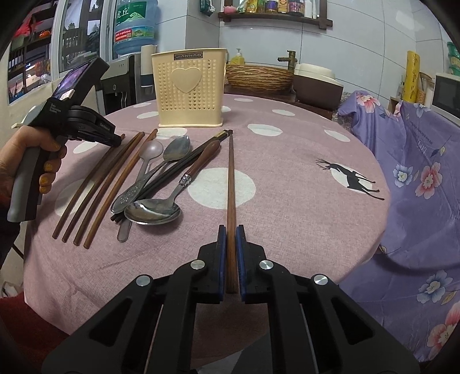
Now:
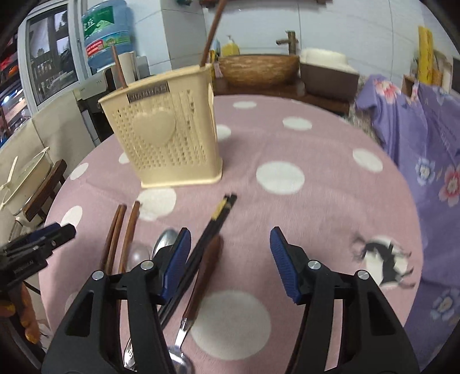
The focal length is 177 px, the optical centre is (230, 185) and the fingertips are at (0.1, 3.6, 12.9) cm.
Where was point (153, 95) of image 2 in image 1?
[191, 58]
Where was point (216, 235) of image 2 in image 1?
[217, 141]
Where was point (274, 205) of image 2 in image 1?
[259, 138]
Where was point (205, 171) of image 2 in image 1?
[211, 118]
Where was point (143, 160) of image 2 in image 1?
[168, 103]
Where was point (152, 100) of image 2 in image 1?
[189, 61]
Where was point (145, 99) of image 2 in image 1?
[185, 60]
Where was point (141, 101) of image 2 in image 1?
[182, 60]
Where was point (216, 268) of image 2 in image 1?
[214, 156]
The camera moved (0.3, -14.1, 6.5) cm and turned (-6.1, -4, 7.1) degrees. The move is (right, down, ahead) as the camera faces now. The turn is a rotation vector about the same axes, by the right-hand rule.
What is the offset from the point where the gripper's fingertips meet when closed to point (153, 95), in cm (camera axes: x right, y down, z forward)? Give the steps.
In image 1: (191, 58)
Lens distortion: too large to triangulate
Estimated depth ≈ 16.0 cm
Right of the camera ≈ -8.3 cm
Down from the camera ≈ -9.7 cm
Offset = (right, down, depth) − fingertips = (-8.3, -9.7, 16.0) − (0.1, 3.6, 12.9) = (-8.4, -13.3, 3.1) cm
Would the fingertips close on that exact spot? no
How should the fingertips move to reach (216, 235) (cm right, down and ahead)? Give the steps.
In image 1: (217, 141)
Lens distortion: small
Corrected for the turn = (217, 141) rotated by (6.1, 4, -7.1) degrees = (222, 122)
Shift in y = 122 − 235 = -113 px
Pixels from centre = 122 − 185 = -63 px
Depth = (focal length × move down − pixels from centre × move ahead) ÷ shift = (177 × (-14.1) − (-63) × 6.5) ÷ (-113) = (-2495.7 − (-409.5)) ÷ (-113) = -2086.2 ÷ (-113) = 18.5 cm
Right of the camera ≈ -1.5 cm
Down from the camera ≈ 5.4 cm
Offset = (right, down, depth) − fingertips = (-1.5, 5.4, 18.5) − (0.1, 3.6, 12.9) = (-1.6, 1.8, 5.6) cm
Would the fingertips close on that exact spot? no
